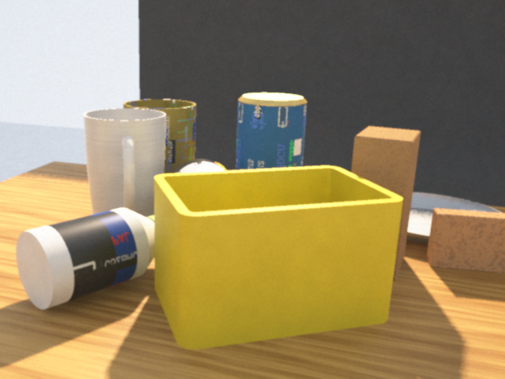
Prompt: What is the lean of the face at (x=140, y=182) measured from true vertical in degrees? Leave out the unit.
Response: 3

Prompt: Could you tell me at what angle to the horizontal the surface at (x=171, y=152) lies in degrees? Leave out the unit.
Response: 90

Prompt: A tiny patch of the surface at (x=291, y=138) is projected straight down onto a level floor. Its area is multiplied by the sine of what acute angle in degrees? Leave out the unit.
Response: 0

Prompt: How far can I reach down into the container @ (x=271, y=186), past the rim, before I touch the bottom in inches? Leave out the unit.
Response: 3.0

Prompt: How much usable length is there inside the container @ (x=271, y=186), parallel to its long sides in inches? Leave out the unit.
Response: 5.2

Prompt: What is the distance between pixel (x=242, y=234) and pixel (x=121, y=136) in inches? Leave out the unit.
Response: 8.3

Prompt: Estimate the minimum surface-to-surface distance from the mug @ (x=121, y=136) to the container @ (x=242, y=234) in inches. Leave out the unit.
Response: 3.4

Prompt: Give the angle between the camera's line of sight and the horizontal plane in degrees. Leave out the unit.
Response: 16

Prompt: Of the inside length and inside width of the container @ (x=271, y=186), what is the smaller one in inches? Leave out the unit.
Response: 3.1

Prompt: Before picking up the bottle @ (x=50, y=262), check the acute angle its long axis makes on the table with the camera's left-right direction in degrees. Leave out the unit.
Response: 48

